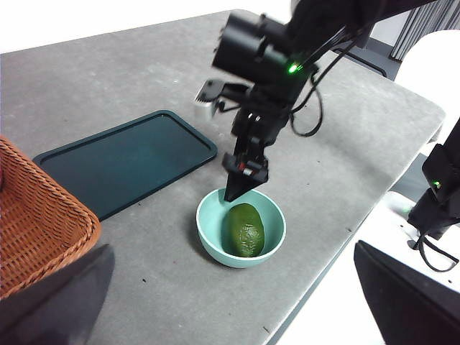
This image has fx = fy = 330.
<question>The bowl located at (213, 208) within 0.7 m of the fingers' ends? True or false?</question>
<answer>True</answer>
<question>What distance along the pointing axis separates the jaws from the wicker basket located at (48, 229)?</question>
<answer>Close to 0.27 m.</answer>
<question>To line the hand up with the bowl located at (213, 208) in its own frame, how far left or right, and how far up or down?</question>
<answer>The gripper should go 0.03 m left and 0.14 m down.</answer>
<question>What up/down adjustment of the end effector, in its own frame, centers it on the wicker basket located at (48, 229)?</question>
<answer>You'd move 0.15 m down.</answer>
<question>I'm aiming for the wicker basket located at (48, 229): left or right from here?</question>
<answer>Pretty sure it's left.</answer>
